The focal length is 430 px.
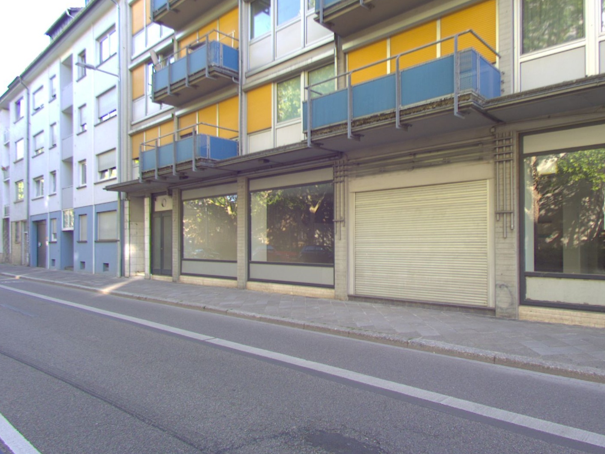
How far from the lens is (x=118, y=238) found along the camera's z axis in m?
19.0

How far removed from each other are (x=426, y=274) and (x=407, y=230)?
3.38 ft

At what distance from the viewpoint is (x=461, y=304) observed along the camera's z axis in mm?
8332

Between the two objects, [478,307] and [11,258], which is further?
[11,258]

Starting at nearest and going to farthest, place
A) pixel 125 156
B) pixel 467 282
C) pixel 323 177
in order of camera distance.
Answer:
pixel 467 282
pixel 323 177
pixel 125 156

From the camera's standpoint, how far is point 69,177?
85.0 ft

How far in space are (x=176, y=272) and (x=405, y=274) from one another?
31.8 ft

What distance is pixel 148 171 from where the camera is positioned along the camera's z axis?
14.7m

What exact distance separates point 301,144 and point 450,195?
370cm

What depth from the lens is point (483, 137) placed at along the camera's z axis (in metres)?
8.10

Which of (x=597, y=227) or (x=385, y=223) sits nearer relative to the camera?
(x=385, y=223)

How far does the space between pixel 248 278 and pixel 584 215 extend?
9801 mm

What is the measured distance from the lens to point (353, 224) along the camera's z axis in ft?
34.0

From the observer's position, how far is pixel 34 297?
13.9 metres

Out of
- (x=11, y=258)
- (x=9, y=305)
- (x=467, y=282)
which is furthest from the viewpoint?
(x=11, y=258)

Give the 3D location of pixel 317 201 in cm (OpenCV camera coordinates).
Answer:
(73, -113, 1995)

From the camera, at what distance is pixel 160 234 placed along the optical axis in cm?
1723

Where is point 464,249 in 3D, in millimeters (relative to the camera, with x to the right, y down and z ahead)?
(3244, 428, 8378)

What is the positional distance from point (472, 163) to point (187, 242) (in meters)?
11.2

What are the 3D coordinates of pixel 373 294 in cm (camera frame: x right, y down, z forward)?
(166, 154, 990)

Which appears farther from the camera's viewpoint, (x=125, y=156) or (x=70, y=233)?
(x=70, y=233)

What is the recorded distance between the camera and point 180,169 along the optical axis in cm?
1316

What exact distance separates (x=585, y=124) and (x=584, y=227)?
5766 mm
